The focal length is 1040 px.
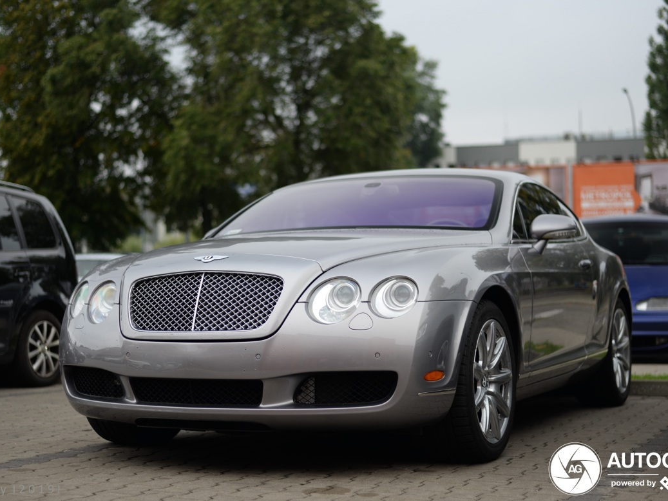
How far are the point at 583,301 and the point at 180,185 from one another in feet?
94.6

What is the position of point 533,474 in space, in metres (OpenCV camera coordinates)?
(0.94, 1.06, 4.93)

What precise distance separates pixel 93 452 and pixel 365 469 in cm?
154

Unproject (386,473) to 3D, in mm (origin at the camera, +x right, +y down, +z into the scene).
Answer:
(245, 1050, 4905)

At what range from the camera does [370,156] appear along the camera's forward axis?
34.5 meters

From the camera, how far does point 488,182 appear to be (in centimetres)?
638

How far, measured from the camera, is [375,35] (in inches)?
1397

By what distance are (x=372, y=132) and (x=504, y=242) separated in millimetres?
28717

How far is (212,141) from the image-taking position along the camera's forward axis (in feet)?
113

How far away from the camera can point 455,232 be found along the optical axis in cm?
573

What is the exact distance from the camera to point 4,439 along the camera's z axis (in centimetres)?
612

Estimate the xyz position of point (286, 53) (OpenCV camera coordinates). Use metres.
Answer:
(-1.58, -6.63, 35.07)

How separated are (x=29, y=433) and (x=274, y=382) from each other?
237 centimetres

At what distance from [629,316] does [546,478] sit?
11.6ft

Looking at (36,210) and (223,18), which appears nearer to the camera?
(36,210)

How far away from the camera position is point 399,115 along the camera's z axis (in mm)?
35336

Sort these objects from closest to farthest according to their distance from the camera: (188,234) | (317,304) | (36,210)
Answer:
(317,304) → (36,210) → (188,234)

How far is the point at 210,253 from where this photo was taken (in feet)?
16.7

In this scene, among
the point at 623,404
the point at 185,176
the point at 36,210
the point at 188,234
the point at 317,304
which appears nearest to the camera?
the point at 317,304

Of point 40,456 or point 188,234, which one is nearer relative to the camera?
point 40,456

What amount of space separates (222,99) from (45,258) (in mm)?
25839

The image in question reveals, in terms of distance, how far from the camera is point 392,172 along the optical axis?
6.64 meters

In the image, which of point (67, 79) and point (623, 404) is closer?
point (623, 404)
